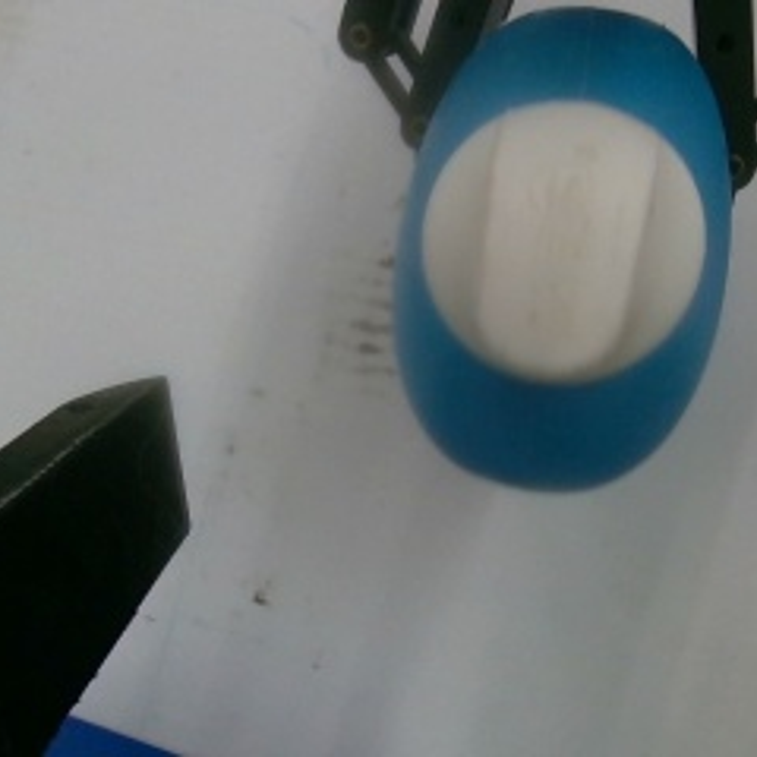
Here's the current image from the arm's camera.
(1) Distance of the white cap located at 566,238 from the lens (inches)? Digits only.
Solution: 3.0
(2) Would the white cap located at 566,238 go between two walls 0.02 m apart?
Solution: no
